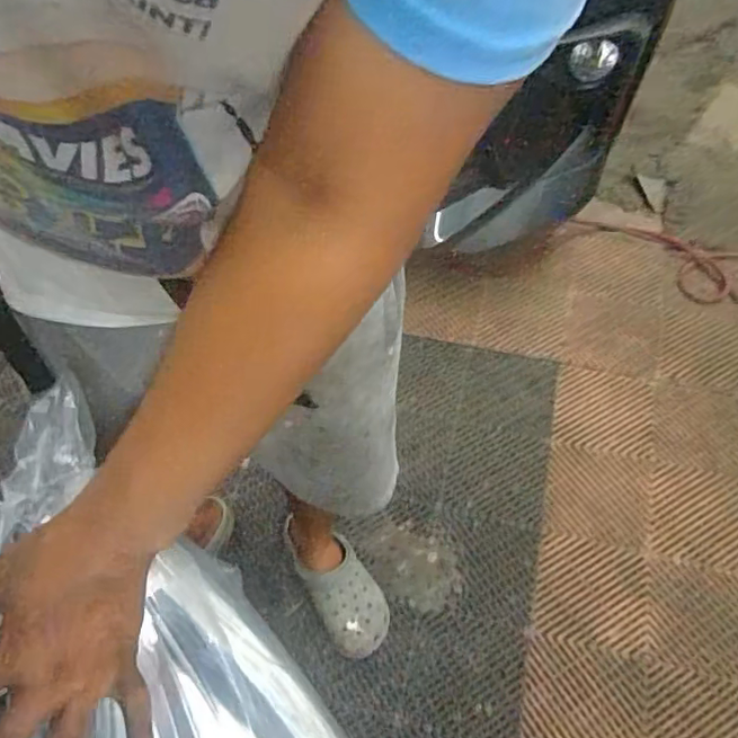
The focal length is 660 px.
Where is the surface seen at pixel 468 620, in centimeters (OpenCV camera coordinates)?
(17.5, 45.7, 114.8)

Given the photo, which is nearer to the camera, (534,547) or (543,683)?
(543,683)

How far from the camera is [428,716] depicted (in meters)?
1.06

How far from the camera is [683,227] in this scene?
5.686ft

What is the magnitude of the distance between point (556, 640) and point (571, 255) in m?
0.94

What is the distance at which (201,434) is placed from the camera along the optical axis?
0.34 meters

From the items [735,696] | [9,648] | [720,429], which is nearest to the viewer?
[9,648]

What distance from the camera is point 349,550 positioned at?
3.764 feet

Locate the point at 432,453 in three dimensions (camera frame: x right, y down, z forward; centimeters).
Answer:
(12.5, 18.1, 133.4)

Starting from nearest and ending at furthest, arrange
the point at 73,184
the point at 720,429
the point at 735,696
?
the point at 73,184 → the point at 735,696 → the point at 720,429

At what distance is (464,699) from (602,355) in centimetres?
80.0

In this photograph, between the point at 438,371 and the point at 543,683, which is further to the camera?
the point at 438,371

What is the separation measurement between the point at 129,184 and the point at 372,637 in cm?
96.6

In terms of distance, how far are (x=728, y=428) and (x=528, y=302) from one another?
0.51 meters

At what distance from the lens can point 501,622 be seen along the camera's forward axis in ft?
3.75

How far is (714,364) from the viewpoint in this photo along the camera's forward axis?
4.824 feet

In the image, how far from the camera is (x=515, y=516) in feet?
4.14

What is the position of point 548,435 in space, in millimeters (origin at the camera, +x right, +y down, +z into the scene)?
(362, 146, 1359)

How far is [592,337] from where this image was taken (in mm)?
1527

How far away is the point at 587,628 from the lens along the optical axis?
1148 millimetres

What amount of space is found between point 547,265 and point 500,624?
90.2cm

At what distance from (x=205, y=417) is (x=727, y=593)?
1.18 metres

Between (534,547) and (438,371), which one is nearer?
(534,547)
